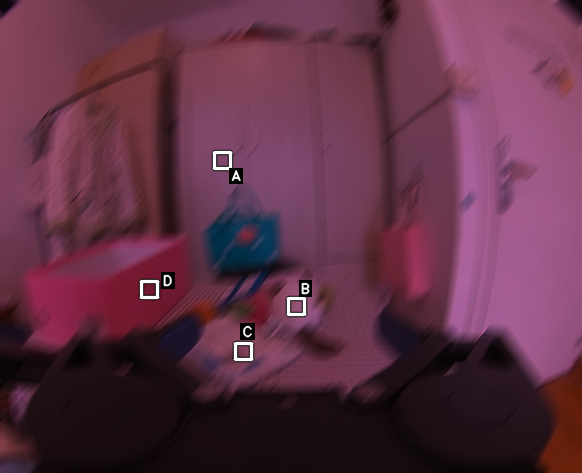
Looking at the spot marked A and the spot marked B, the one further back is the spot marked A.
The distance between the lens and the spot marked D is 0.375 m.
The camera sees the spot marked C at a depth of 0.294 m.
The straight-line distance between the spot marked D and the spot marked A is 1.002 m.
